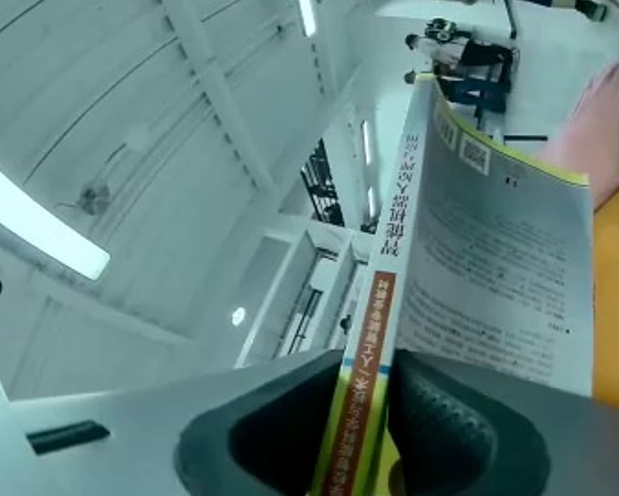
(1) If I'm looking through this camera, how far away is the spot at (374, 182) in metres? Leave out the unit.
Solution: 5.79
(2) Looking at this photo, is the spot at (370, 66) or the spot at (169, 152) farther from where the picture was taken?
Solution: spot at (370, 66)
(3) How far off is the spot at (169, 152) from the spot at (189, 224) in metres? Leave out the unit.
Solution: 0.73
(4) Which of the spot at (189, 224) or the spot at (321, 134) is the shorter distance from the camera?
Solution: spot at (189, 224)
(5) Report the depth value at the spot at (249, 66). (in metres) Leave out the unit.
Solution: 2.62
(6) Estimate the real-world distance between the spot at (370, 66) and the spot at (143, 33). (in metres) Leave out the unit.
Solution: 3.97
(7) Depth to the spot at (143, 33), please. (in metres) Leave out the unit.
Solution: 1.60
